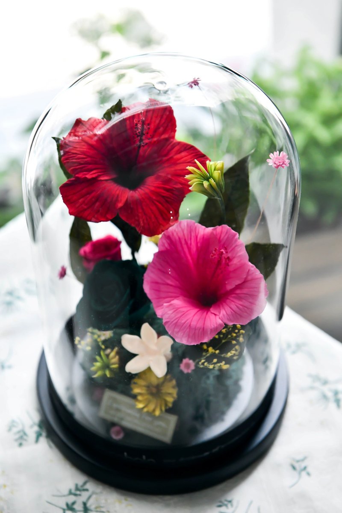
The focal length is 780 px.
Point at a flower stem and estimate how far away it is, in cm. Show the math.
Pixel: (263, 205)
Opposite edges: (249, 243), (277, 167)
Apparent span = √((277 − 249)² + (243 − 167)²) = 81 px
Actual span ≈ 5.2 cm
Distance = focal length × actual span ÷ apparent span = 780 × 5.2 ÷ 81 = 50.1 cm
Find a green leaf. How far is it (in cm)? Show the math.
Pixel: (231, 199)
Opposite edges: (215, 225), (248, 154)
Apparent span = √((248 − 215)² + (225 − 154)²) = 78 px
Actual span ≈ 4.7 cm
Distance = focal length × actual span ÷ apparent span = 780 × 4.7 ÷ 78 = 47.0 cm
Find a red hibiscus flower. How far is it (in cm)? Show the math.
Pixel: (128, 168)
Opposite edges: (60, 187), (207, 157)
Apparent span = √((207 − 60)² + (187 − 157)²) = 150 px
Actual span ≈ 8.7 cm
Distance = focal length × actual span ÷ apparent span = 780 × 8.7 ÷ 150 = 45.2 cm
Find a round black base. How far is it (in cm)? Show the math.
Pixel: (151, 473)
Opposite edges: (55, 444), (269, 446)
Apparent span = √((269 − 55)² + (446 − 444)²) = 214 px
Actual span ≈ 13.5 cm
Distance = focal length × actual span ÷ apparent span = 780 × 13.5 ÷ 214 = 49.2 cm
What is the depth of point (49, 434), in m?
0.52
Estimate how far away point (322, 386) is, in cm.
55.0
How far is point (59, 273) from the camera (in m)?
0.52
